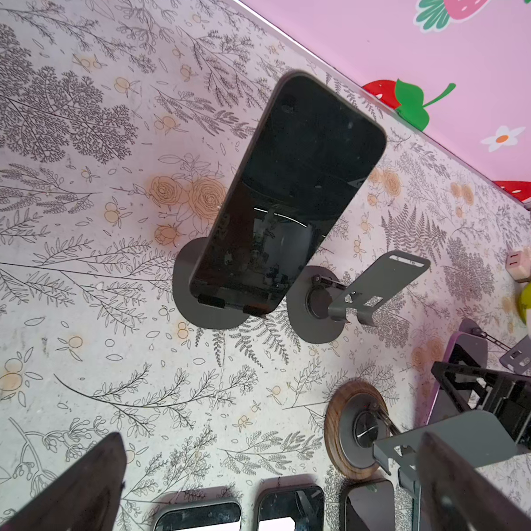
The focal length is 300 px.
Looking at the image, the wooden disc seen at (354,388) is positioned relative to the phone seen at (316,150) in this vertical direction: down.
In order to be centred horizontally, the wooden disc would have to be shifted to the left.
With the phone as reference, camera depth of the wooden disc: farther.
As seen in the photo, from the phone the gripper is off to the left.
